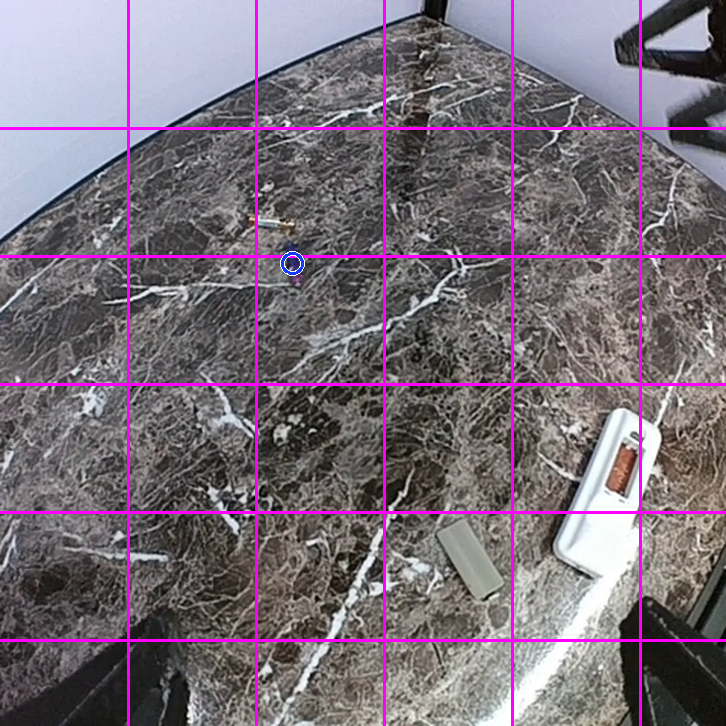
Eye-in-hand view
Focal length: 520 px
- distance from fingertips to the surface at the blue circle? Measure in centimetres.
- From the end effector fingertips to the surface at the blue circle it is 37.8 centimeters.
